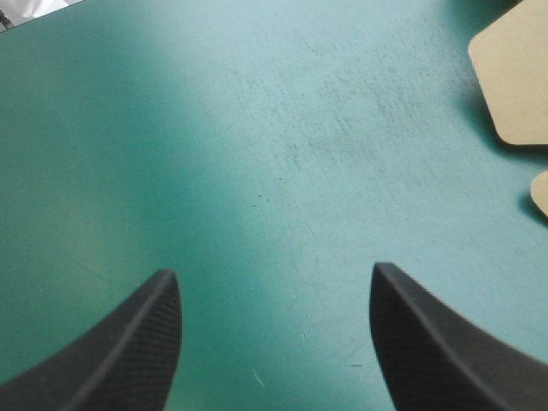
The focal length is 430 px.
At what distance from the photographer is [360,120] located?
48.4cm

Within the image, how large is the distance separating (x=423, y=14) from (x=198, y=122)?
317 millimetres

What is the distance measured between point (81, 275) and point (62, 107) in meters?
0.241

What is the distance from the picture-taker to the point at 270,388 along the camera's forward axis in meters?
0.383

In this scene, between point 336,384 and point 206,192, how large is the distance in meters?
0.232

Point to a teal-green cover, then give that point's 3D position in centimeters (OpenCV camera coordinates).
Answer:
(257, 173), at (-1.8, -3.6, 47.5)

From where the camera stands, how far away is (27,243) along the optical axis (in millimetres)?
478

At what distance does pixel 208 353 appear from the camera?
402mm

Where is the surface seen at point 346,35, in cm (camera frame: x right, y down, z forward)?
(9.3, -21.8, 54.1)

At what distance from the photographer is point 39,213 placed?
1.615ft

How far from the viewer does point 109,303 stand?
43.5 centimetres

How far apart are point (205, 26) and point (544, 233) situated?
0.477 metres

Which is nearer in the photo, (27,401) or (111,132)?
(27,401)

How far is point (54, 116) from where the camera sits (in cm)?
55.2

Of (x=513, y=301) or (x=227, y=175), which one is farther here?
(x=227, y=175)

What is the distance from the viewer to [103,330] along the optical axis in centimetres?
8.7

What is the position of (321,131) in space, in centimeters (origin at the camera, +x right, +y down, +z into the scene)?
(5.4, -8.5, 48.5)

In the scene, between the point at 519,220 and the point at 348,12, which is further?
the point at 348,12
